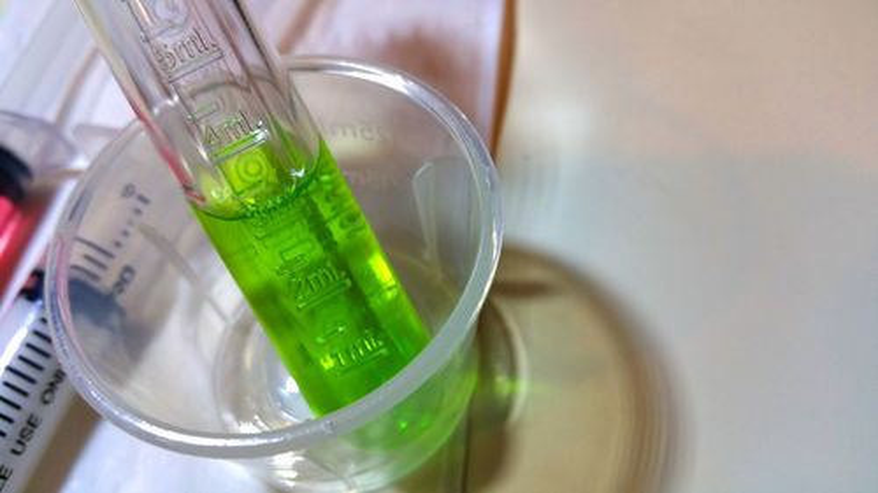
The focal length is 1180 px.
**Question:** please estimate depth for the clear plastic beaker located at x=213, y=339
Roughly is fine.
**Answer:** I'd say 0.11 m.

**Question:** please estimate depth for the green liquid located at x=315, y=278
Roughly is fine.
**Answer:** I'd say 0.10 m.

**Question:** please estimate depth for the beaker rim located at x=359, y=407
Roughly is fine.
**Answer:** I'd say 0.09 m.

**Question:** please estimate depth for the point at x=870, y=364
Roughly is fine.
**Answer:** I'd say 0.10 m.

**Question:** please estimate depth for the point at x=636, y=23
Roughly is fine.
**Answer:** I'd say 0.12 m.

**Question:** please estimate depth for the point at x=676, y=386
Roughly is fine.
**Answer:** I'd say 0.10 m.

